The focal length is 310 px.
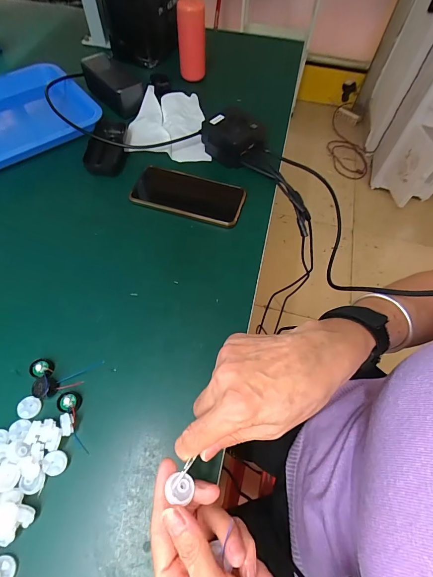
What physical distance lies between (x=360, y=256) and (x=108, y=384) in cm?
137.3

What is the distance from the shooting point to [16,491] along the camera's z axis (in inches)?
10.78

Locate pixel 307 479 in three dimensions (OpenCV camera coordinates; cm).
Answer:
(10.5, 22.1, 35.6)

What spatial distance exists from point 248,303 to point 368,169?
1.85m

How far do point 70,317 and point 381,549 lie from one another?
0.36 meters

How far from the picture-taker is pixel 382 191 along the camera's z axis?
1728mm

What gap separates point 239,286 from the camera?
0.39 metres

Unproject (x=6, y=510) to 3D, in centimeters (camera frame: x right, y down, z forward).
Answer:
(-18.0, 19.0, 26.4)

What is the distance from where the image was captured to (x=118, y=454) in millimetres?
302

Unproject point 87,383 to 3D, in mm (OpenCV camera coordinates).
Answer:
(-140, 103, 334)

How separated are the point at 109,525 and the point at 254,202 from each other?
0.42 m

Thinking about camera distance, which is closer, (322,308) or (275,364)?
(275,364)

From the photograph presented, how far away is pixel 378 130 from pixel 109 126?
1.81 m

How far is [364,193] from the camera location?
1.72 m

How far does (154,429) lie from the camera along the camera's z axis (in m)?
0.31

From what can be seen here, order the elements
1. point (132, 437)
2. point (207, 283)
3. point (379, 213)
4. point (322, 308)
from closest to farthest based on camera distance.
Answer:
point (132, 437) → point (207, 283) → point (322, 308) → point (379, 213)

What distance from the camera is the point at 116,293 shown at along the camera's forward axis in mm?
390

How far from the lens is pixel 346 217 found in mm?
1580

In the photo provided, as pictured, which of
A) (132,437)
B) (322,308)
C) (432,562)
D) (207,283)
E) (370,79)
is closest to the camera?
(432,562)

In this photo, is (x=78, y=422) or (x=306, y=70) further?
(x=306, y=70)

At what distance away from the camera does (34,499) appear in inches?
11.04

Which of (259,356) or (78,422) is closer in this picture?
(259,356)

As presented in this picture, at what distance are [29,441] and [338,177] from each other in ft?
6.19
